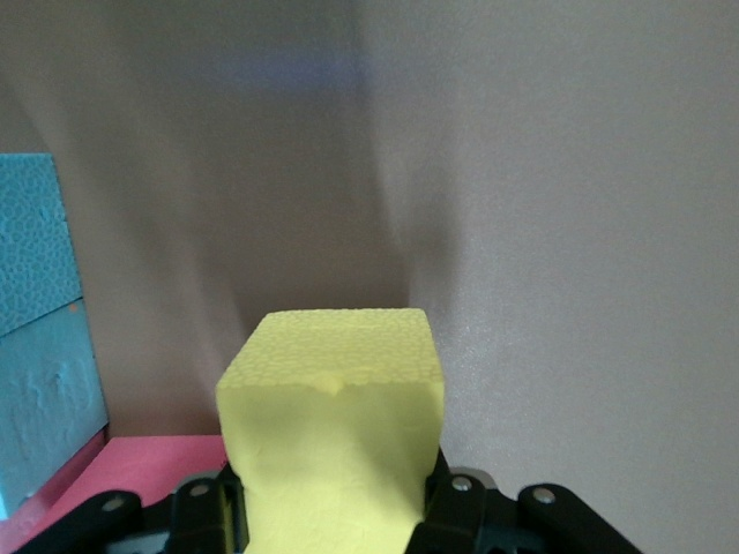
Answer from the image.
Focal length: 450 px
Along the camera's viewing axis, the yellow cube seen at (x=335, y=439) is 4.4 inches out.
The distance from the camera to the spot at pixel (x=4, y=320) is 5.8 inches.
The spot at pixel (x=221, y=76) appears at a camera distance of 6.4 inches.
The estimated distance from the yellow cube seen at (x=335, y=439) to the spot at pixel (x=4, y=320) is 4.8 inches.
The distance between the lens and the spot at pixel (x=438, y=421) is 4.4 inches.
The distance from the spot at pixel (x=221, y=76) to the spot at pixel (x=502, y=517) is 6.5 inches.
The spot at pixel (x=371, y=377) appears at a camera distance of 4.4 inches.
Between the spot at pixel (x=99, y=204) and the spot at pixel (x=502, y=517), the one that lies farther from the camera is the spot at pixel (x=99, y=204).
